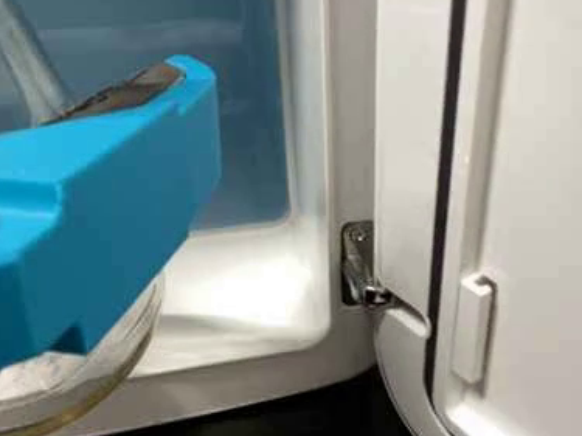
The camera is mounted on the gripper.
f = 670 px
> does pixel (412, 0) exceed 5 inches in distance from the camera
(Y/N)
Y
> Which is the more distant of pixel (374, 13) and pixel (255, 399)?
pixel (255, 399)
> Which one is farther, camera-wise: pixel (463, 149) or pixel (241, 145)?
pixel (241, 145)
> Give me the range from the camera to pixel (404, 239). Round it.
about 8 inches
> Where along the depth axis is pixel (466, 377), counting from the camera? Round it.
about 8 inches
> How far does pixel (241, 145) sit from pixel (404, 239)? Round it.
about 8 inches
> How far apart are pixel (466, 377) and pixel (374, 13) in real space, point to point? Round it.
about 4 inches
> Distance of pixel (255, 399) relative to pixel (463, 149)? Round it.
about 5 inches
